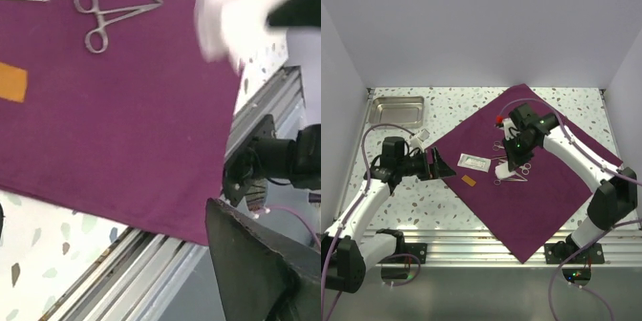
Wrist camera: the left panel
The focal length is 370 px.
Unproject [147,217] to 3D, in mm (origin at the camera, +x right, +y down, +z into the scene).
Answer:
(-15, 62, 410)

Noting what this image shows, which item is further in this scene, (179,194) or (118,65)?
(179,194)

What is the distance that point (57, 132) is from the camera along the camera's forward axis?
0.304 m

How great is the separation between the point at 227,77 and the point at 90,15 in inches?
10.47

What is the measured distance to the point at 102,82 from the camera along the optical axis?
13.50 inches

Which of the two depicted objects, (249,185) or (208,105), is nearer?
(208,105)

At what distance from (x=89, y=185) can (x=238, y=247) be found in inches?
9.47

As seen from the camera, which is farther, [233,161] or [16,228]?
[233,161]

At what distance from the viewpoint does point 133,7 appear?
0.369m

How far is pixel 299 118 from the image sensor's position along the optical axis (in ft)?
2.699

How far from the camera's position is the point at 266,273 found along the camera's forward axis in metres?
0.093

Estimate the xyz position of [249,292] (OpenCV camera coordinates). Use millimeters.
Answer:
(24, 36, 104)

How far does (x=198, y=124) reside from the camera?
486 millimetres

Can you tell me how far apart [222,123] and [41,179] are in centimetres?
30.8

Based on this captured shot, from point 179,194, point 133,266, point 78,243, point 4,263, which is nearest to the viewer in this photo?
point 4,263

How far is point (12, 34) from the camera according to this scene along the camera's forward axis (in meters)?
0.264

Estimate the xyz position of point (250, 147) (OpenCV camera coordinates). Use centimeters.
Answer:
(14.0, -2.1, 59.8)

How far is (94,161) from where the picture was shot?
33.9 centimetres

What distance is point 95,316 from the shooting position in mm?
360

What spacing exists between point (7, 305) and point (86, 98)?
181mm

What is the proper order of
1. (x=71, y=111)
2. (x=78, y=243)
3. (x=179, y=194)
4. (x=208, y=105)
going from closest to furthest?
(x=71, y=111)
(x=78, y=243)
(x=179, y=194)
(x=208, y=105)

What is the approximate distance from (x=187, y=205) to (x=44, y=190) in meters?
0.221

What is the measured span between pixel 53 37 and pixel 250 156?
0.385m
